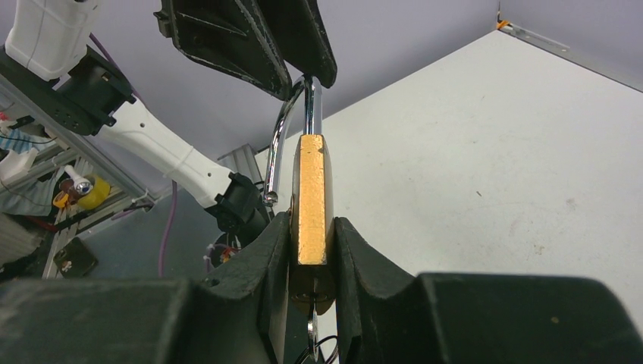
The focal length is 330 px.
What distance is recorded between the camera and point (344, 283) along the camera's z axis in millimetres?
101

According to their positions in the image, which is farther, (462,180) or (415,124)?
(415,124)

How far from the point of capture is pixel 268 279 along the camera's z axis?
85mm

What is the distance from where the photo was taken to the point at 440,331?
3.4 centimetres

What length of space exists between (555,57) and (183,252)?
911 millimetres

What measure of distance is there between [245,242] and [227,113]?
33.3cm

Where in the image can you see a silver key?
(312, 334)

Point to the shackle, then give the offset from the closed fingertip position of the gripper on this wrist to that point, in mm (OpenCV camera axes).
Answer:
(309, 106), offset (-2, -55, 11)

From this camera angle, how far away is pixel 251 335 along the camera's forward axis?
64mm

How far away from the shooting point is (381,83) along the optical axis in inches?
34.72

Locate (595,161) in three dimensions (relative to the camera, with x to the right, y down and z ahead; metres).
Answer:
(0.451, -0.033, 0.530)

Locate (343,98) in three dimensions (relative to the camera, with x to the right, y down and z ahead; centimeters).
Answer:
(6.3, -21.8, 87.1)

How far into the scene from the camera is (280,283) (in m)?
0.11

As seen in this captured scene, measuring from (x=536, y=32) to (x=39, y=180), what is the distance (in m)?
1.63

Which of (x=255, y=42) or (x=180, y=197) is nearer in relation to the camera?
(x=255, y=42)

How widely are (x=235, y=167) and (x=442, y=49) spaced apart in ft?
2.07

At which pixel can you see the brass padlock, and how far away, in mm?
(311,182), 118 mm

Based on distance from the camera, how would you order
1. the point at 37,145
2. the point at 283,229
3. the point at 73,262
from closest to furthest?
the point at 283,229 → the point at 73,262 → the point at 37,145

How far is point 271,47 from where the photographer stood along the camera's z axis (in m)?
0.17

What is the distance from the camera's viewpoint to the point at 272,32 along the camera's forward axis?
0.663 ft
